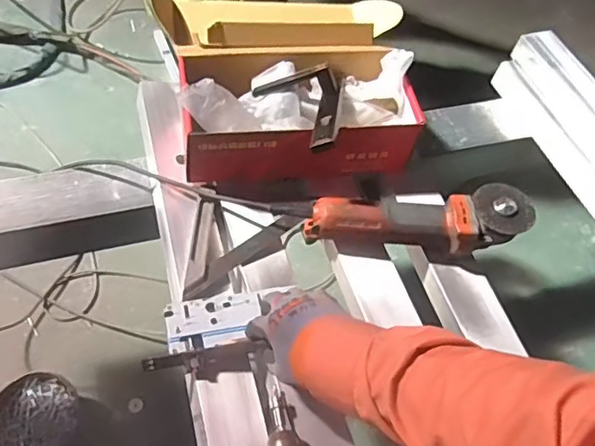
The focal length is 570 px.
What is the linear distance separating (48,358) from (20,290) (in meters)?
0.202

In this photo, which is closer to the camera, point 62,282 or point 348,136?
point 348,136

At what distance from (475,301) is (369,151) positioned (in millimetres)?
256

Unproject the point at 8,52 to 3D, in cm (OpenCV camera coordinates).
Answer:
(-93.1, -55.1, 179.1)

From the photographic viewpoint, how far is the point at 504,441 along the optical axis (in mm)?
398

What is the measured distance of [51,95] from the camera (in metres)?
1.677

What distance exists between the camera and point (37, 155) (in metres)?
1.544

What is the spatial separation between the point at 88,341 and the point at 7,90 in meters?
0.891

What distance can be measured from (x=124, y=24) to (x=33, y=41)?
1.062 feet

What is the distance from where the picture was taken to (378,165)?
850 millimetres

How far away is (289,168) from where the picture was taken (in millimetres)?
839

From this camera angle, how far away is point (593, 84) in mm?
1111

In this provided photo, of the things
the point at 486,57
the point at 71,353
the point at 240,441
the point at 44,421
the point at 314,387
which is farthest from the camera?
the point at 486,57

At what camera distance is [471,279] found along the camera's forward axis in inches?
31.48

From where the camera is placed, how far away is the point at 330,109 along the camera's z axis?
787 mm

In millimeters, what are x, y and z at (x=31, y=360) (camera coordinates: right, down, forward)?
(-573, 296, 1200)

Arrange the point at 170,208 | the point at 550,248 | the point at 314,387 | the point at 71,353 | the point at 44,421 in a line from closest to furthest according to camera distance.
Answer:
the point at 314,387
the point at 170,208
the point at 44,421
the point at 71,353
the point at 550,248

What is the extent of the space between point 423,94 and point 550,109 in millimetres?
1083

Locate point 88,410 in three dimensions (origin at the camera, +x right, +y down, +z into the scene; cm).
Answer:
(-42.1, 37.7, 112.7)

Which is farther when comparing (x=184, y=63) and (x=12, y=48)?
(x=12, y=48)

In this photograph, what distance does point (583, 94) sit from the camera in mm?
1098

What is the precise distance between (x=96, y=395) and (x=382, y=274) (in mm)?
718
